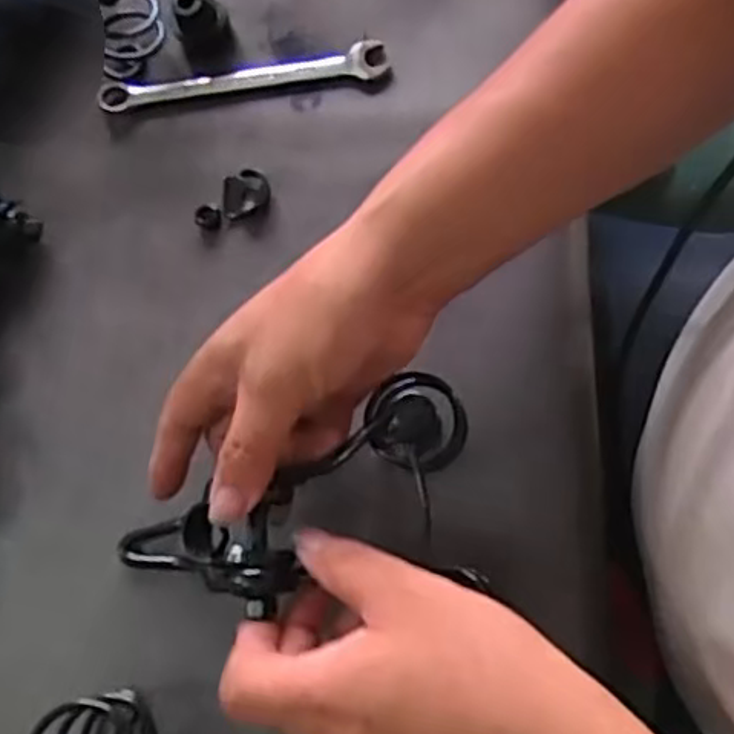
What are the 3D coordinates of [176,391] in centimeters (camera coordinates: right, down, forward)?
(-8.3, 1.0, 42.5)

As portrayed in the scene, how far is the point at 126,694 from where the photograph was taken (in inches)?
18.26

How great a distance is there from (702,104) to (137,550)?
0.343 metres

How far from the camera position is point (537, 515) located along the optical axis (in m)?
0.462

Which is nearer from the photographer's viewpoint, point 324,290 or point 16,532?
point 324,290

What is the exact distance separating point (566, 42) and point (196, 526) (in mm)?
255

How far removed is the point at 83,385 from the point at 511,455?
22.8cm

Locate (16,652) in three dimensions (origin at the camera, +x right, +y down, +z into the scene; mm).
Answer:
(-168, 137, 485)

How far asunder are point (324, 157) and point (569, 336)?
0.551 feet

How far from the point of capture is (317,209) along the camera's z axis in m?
0.500

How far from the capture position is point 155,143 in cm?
52.4

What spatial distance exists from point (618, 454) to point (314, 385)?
0.216 m

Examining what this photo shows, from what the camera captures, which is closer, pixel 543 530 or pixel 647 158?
pixel 647 158

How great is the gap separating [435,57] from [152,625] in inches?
13.10

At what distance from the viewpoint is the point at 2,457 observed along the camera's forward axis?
512mm

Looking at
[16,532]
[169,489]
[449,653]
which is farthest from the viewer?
[16,532]

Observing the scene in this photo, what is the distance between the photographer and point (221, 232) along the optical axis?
50.8 centimetres

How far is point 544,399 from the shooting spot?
47.3cm

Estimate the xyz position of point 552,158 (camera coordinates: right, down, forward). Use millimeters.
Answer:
(79, -89, 380)

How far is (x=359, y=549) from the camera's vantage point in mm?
383

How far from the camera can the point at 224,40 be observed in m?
0.533

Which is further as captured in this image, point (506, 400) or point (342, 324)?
point (506, 400)

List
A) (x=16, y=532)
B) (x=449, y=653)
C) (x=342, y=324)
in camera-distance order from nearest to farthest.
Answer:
(x=449, y=653), (x=342, y=324), (x=16, y=532)
